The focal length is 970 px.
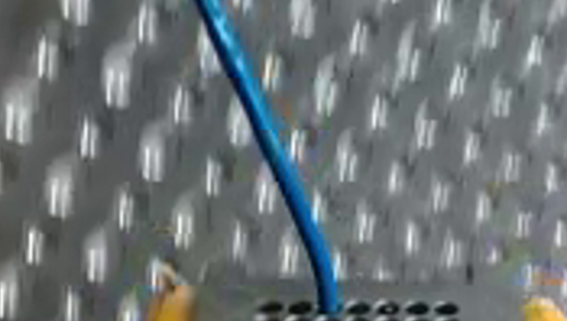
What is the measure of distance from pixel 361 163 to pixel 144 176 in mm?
50

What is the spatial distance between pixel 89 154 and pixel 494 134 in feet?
0.310

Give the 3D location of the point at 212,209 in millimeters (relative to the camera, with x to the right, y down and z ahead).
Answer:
(-16, 11, 217)

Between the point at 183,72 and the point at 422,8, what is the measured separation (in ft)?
0.173

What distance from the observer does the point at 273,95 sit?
206mm

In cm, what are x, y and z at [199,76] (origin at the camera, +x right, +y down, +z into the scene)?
(-1.7, -1.7, 19.9)

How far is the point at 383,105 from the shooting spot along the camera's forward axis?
0.217 metres

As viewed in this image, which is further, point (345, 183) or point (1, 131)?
point (345, 183)

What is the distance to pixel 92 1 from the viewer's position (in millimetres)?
185

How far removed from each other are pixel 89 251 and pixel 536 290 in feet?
0.404

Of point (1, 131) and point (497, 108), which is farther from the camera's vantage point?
point (497, 108)

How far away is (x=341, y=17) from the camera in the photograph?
0.664ft

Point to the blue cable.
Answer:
[225, 59]

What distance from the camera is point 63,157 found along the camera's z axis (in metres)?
0.199

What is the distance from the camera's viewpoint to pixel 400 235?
23.8 cm

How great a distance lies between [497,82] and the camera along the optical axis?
223mm

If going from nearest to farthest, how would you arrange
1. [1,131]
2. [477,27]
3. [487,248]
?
[1,131], [477,27], [487,248]

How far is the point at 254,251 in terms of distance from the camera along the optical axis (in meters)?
0.226
